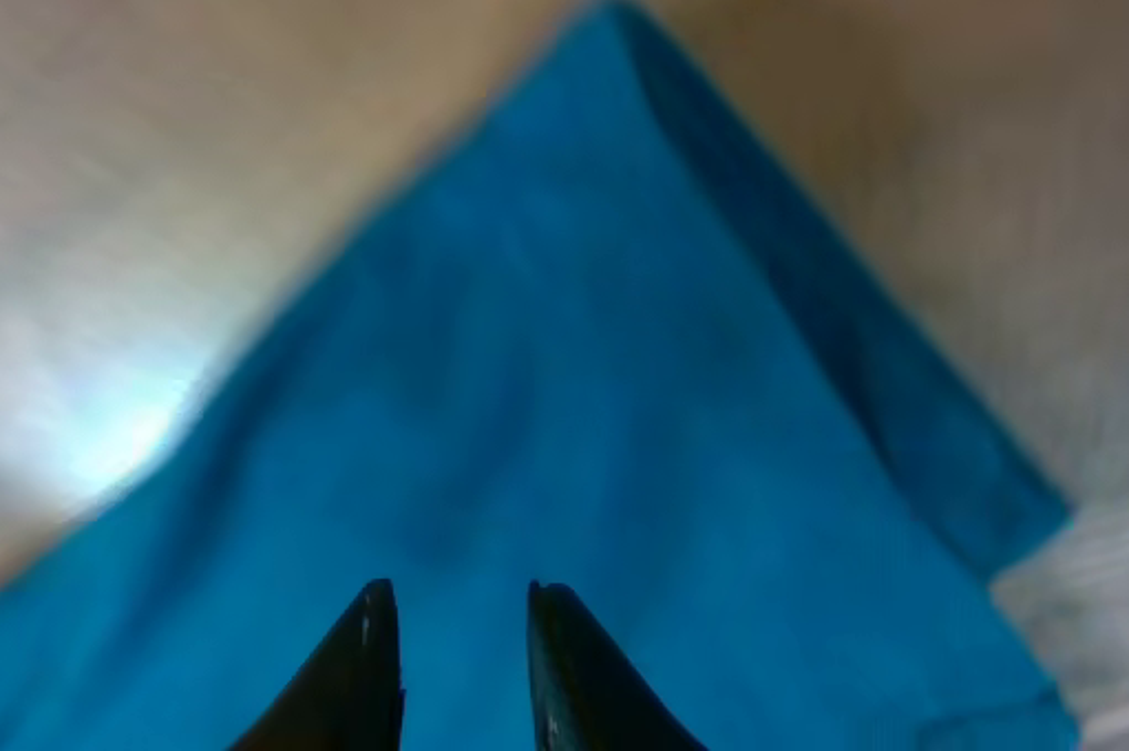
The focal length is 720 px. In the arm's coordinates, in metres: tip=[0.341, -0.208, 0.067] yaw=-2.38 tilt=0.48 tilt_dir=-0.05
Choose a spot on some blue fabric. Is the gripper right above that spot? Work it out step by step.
Blue fabric: pixel (597, 387)
Where the gripper would land: (590, 478)
Gap right in the image ≈ 0.001 m
Gap up in the image ≈ 0.021 m
Image right, in the arm's axes = (cos(yaw), sin(yaw)) = (cos(-2.38), sin(-2.38)) = (-0.724, -0.690)
Image up, in the arm's axes = (-sin(yaw), cos(yaw)) = (0.690, -0.724)
Move = gap right × image right + gap up × image up = 0.001 × (-0.724, -0.690) + 0.021 × (0.690, -0.724) = (0.014, -0.016) m
Goal = tip + move = (0.341, -0.208) + (0.014, -0.016) = (0.355, -0.224) m
Length of the move = √(0.014² + (-0.016)²) = 0.021 m
Lined up (within 0.02 m)? 0.021 ≥ 0.02, so no
